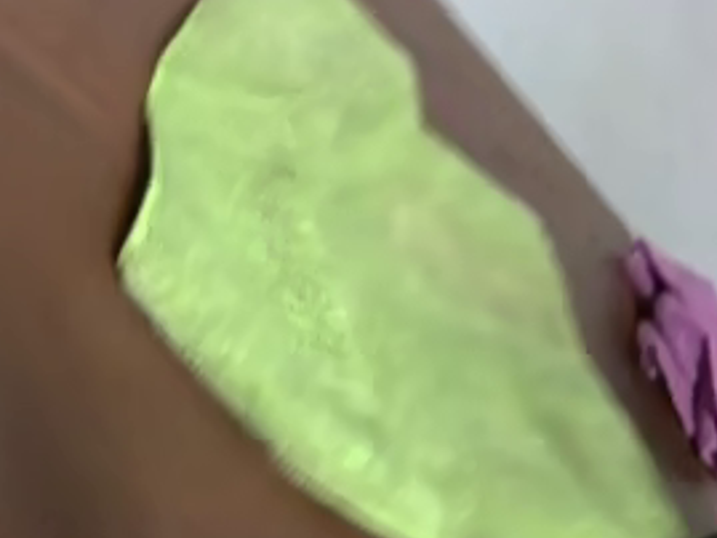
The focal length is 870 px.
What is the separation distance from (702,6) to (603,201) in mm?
159

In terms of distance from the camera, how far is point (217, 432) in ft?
0.905

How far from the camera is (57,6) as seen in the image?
28.6cm

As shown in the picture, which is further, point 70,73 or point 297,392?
point 297,392

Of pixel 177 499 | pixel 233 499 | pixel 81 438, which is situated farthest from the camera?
pixel 233 499

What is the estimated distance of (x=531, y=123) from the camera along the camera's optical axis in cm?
67.8

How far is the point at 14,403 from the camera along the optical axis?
0.215 meters

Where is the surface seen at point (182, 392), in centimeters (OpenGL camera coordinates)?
(-5.6, -4.0, -26.9)

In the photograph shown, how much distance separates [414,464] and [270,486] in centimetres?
6.8

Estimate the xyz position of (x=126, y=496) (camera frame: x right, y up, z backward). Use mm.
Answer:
(-66, -65, -236)

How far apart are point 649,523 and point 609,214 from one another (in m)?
0.388

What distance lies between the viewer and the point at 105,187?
0.274 meters

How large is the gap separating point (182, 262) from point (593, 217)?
494 mm

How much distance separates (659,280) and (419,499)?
1.518 feet

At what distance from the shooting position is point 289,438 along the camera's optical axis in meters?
0.298

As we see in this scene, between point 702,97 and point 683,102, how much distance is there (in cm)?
1.4

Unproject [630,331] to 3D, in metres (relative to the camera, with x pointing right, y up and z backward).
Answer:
(0.197, -0.048, -0.684)

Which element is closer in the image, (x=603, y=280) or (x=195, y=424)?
(x=195, y=424)

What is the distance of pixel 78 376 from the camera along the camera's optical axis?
9.30 inches

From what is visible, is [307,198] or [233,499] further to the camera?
[307,198]

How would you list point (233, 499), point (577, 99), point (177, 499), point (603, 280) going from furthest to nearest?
point (577, 99), point (603, 280), point (233, 499), point (177, 499)

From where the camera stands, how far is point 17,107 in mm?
254

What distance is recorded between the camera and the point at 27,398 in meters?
0.219
